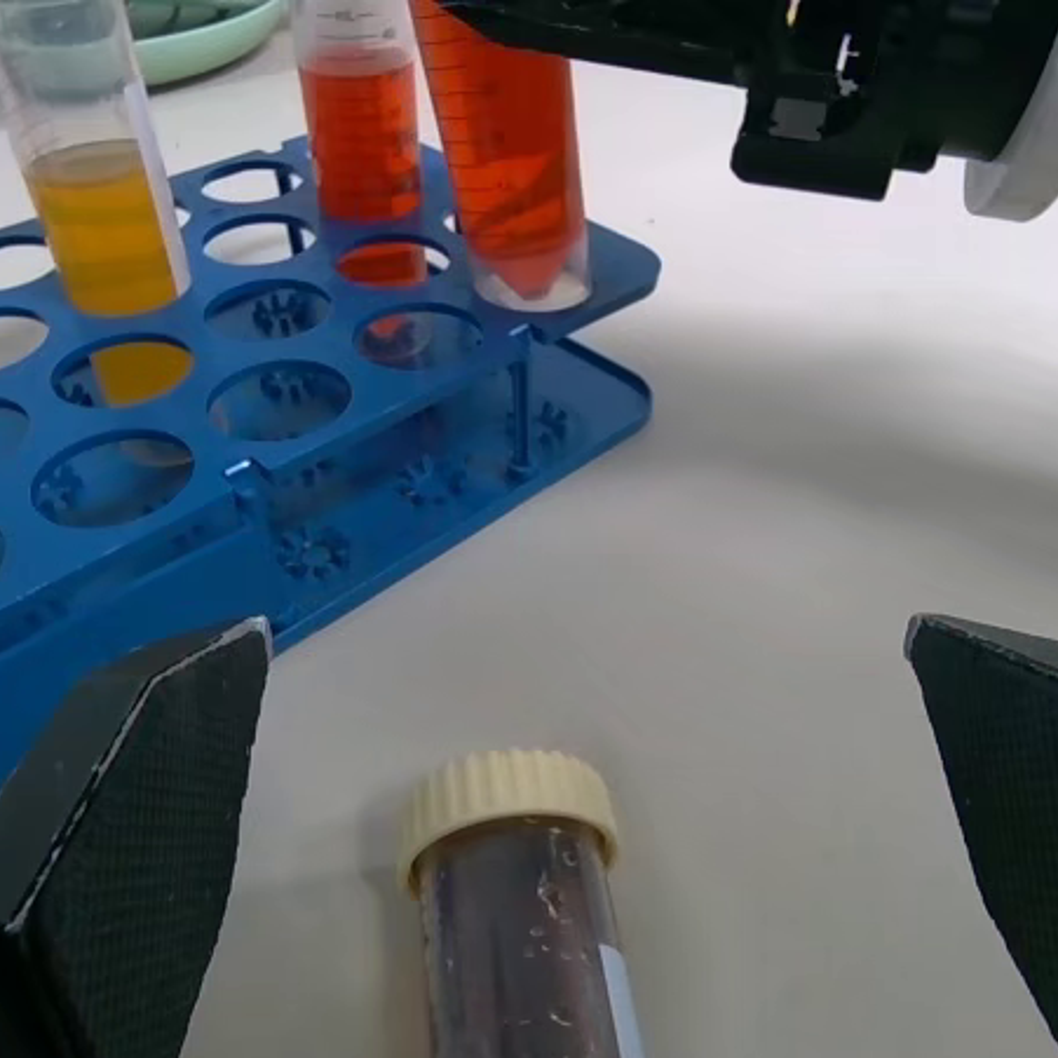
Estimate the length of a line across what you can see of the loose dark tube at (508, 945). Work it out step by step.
Physical size ≈ 2.7 cm
Endpoints: (424, 957), (615, 932)
Size in the image = sqrt((615 - 424)^2 + (957 - 932)^2) = 193 px
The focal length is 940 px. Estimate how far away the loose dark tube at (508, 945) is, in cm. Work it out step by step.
Depth = focal length * physical size / size in the image = 940 * 2.7 / 193 = 13.2 cm
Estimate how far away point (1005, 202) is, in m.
0.154
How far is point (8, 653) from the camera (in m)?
0.152
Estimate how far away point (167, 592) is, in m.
0.167
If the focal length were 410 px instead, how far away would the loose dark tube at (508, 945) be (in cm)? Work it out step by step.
Depth = focal length * physical size / size in the image = 410 * 2.7 / 193 = 5.7 cm
